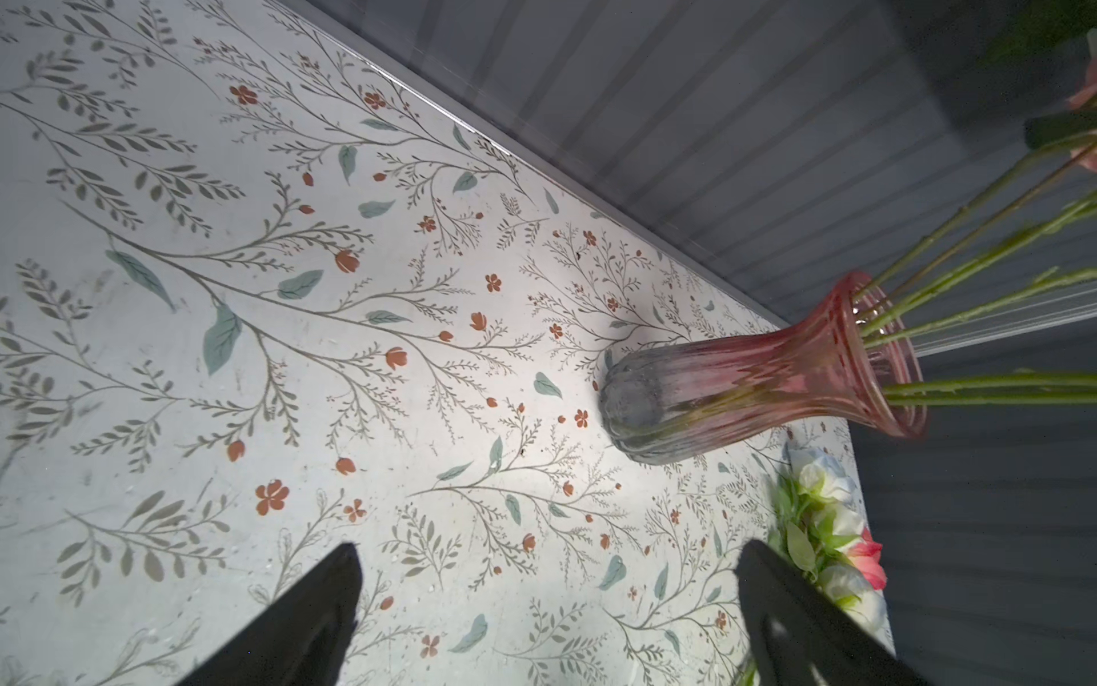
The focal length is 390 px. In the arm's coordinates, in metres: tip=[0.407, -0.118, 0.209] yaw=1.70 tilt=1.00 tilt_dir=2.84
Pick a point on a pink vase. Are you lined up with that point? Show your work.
Pink vase: at (687, 398)
Spot straight below the gripper: (376, 540)
Gap right in the image ≈ 0.198 m
Gap up in the image ≈ 0.092 m
Image right, in the arm's axes = (cos(yaw), sin(yaw)) = (cos(1.70), sin(1.70)) = (-0.129, 0.992)
Image up, in the arm's axes = (-sin(yaw), cos(yaw)) = (-0.992, -0.129)
Move = gap right * image right + gap up * image up = 0.198 * (-0.129, 0.992) + 0.092 * (-0.992, -0.129) = (-0.117, 0.185) m
New position = tip + move = (0.407, -0.118) + (-0.117, 0.185) = (0.290, 0.067) m
Distance to move = sqrt((-0.117)^2 + 0.185^2) = 0.219 m
Lined up (within 0.02 m)? 0.219 >= 0.02, so no
